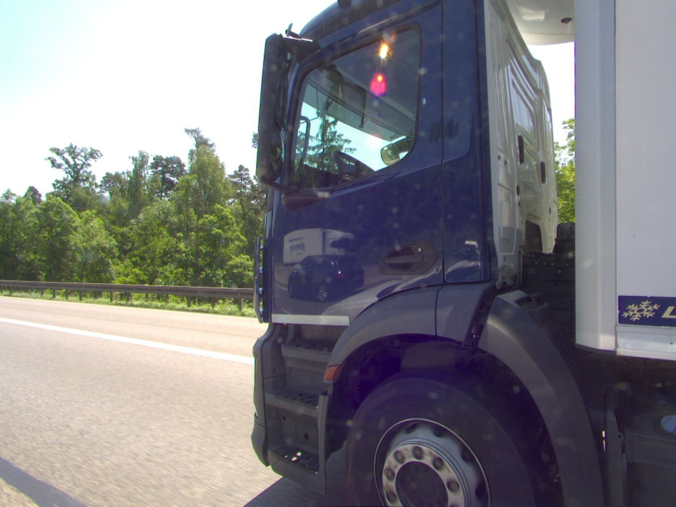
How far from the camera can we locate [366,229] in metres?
2.15

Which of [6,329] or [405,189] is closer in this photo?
[405,189]

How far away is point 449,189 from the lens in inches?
73.8

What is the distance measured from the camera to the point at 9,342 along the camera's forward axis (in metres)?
8.45

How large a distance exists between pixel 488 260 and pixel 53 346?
8763mm

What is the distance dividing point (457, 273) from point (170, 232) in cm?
4614

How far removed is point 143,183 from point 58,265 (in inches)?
586

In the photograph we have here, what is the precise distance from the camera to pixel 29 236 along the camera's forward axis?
1745 inches

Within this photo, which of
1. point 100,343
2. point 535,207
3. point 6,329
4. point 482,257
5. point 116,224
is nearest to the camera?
point 482,257

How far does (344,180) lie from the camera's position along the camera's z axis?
8.54 feet

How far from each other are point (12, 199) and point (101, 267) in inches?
922

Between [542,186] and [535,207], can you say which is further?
[542,186]

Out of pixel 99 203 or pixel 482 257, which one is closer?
pixel 482 257

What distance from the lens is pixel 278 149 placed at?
2174mm

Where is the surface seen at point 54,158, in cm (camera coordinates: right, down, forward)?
(-4072, -1317, 6269)

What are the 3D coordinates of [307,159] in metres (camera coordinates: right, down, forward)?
(-0.16, -0.49, 2.31)

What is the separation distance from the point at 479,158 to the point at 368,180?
61 cm

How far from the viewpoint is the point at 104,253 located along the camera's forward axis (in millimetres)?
35707

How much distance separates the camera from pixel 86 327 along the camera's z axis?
406 inches

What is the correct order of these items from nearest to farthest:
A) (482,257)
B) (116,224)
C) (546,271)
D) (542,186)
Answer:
(482,257), (542,186), (546,271), (116,224)

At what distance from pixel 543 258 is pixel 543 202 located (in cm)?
29

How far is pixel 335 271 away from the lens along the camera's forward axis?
2235 mm

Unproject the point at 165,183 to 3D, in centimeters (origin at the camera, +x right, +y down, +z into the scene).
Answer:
(-2596, -1011, 6485)
